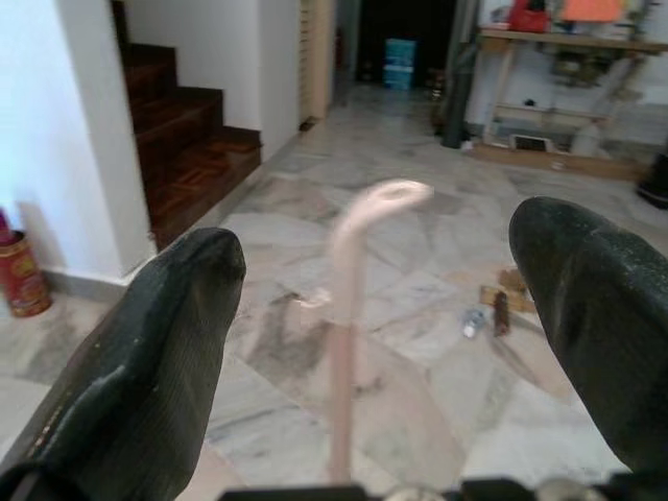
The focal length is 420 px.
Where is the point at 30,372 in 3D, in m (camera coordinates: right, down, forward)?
(-0.730, 0.303, 1.014)

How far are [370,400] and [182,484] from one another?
1.004m

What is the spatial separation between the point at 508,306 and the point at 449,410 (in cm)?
50.3

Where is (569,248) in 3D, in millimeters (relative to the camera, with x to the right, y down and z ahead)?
(44, 1, 78)

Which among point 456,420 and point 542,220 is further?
point 456,420

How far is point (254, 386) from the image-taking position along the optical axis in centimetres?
103.0

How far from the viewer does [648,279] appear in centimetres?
6.2

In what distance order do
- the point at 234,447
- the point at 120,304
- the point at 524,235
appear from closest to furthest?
1. the point at 120,304
2. the point at 524,235
3. the point at 234,447

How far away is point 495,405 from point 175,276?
1.120 metres

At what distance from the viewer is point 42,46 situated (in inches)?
36.11

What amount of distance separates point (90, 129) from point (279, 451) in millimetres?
850

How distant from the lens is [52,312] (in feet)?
3.911

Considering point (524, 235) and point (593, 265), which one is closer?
point (593, 265)

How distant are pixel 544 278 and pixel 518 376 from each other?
117.7 cm

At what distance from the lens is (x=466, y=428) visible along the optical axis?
97.6cm

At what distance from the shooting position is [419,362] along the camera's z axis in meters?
1.137

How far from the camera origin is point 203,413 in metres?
0.080

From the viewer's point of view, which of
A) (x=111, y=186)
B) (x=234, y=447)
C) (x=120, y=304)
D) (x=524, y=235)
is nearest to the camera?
(x=120, y=304)

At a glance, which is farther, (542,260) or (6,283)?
(6,283)

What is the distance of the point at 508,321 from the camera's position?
1.285 m

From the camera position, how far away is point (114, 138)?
1065 mm

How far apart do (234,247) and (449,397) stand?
3.497 ft

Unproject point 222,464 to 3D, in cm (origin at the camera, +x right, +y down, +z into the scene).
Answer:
(-22.8, 44.9, 86.3)
